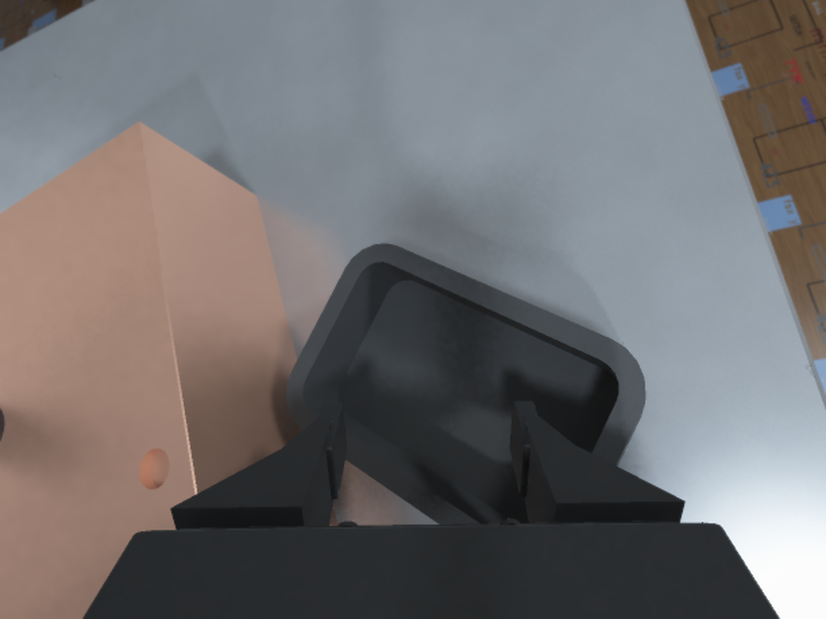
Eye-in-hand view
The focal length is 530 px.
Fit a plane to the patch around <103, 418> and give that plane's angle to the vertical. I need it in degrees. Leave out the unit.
90
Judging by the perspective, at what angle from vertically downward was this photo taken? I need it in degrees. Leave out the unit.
27
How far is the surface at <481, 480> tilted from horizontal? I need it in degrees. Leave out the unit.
0
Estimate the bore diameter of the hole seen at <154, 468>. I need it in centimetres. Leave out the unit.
1.3
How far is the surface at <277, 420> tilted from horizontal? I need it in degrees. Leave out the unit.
90
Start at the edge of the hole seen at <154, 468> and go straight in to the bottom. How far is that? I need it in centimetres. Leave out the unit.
0.4
